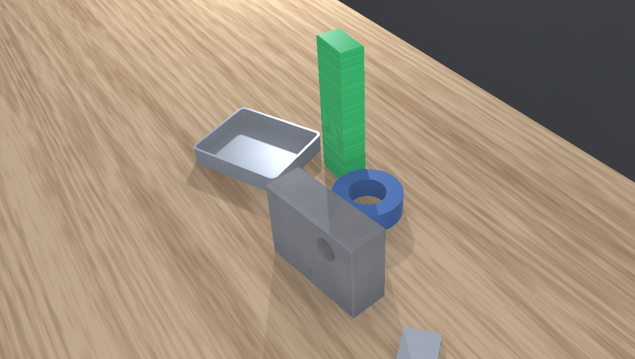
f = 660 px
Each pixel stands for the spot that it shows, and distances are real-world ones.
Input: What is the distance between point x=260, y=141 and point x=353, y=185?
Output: around 12.3 centimetres
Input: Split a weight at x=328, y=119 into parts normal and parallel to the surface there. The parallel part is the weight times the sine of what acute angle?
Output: around 90 degrees
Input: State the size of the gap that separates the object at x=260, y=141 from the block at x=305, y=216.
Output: around 5.6 centimetres
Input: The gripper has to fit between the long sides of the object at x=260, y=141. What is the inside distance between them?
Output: around 7.3 centimetres
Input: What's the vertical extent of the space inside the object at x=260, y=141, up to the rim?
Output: around 1.5 centimetres
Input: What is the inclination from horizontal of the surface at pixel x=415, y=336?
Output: around 0 degrees
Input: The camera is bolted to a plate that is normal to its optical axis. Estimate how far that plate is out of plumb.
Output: around 40 degrees
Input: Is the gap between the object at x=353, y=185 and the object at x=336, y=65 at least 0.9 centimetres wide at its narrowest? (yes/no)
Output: no
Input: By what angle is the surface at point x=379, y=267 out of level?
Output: around 90 degrees
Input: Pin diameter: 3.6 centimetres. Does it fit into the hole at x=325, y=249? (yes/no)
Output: no
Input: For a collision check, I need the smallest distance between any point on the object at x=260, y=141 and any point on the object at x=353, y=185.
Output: around 4.8 centimetres
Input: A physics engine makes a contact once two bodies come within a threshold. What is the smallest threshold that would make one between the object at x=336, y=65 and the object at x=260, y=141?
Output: around 1.5 centimetres
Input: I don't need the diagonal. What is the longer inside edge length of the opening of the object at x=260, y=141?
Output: around 9.0 centimetres
